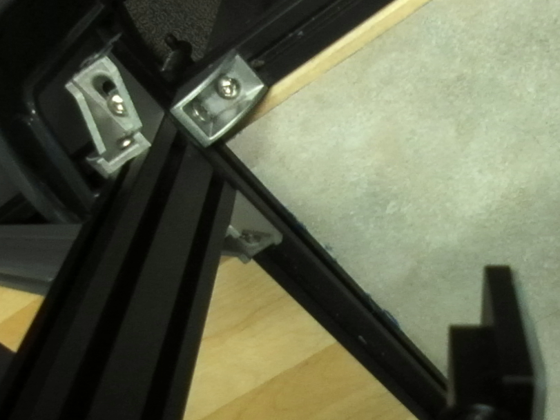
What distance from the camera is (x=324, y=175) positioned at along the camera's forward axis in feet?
1.058

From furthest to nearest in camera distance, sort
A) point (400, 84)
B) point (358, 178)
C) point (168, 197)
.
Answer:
point (358, 178) > point (400, 84) > point (168, 197)

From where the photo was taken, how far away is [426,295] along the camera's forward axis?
1.165ft

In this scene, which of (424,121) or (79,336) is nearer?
(79,336)

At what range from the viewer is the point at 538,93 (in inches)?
11.65

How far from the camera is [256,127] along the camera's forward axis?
0.313 m

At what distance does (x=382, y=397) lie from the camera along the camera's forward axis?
1.296 ft

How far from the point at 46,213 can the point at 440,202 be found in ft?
0.524

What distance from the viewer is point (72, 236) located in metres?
0.301

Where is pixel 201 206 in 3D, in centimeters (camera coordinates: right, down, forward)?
(-2.7, -0.1, 27.4)

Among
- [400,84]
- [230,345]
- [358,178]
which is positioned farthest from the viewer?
[230,345]

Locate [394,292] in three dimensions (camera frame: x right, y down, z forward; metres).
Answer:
(0.055, 0.040, 0.354)

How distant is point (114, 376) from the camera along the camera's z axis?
0.624ft

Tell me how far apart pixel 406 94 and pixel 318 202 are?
62 mm

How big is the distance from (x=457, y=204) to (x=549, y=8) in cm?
9.3

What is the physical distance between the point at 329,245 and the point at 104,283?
14.9cm

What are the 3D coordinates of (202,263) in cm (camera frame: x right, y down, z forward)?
(-2.5, 1.8, 25.3)

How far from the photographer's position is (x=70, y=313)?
0.197 meters

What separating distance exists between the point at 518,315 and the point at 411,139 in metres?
0.196

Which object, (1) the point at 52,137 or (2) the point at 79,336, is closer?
(2) the point at 79,336

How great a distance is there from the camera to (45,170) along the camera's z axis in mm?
304

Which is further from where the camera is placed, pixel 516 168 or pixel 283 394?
pixel 283 394

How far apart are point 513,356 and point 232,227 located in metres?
0.201
